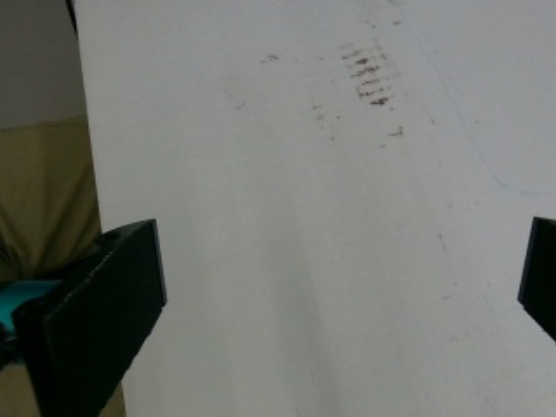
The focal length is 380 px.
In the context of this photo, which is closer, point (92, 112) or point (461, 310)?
point (461, 310)

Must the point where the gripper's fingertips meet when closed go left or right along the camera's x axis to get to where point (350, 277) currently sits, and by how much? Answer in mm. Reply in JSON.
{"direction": "right", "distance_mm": 36}

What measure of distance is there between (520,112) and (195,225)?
290 mm

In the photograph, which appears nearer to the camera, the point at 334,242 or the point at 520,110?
the point at 334,242

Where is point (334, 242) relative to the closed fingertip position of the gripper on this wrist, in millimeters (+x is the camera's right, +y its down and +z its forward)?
(26, 18, 165)

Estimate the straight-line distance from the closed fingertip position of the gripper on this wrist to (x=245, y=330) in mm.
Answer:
166

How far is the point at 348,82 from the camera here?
328mm

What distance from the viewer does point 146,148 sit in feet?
1.00

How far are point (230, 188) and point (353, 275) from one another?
0.11 metres

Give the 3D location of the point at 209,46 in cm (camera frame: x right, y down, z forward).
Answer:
(-6.1, -14.6, 34.4)

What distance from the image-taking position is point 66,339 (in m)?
0.06

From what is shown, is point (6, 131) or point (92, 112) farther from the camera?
point (6, 131)

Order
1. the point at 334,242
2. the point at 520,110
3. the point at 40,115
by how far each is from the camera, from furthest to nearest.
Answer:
the point at 40,115 > the point at 520,110 > the point at 334,242

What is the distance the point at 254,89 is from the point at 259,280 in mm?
164

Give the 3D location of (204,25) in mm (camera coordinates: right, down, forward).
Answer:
(-68, -170, 353)

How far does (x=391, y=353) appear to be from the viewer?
9.76 inches

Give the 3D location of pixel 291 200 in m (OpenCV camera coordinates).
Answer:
(0.010, -0.006, 0.288)

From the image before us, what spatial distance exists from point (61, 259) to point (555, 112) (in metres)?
0.54

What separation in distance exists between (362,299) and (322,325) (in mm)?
33

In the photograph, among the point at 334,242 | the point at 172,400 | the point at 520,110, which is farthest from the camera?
the point at 520,110

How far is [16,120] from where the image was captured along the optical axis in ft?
3.51

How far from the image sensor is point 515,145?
0.30m

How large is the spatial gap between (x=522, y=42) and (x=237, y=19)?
271 millimetres

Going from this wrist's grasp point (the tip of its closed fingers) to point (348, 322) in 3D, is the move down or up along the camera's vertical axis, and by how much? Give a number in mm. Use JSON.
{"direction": "down", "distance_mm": 71}

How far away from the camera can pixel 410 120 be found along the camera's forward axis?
31.3cm

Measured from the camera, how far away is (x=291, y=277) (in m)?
0.27

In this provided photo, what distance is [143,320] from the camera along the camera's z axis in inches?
3.47
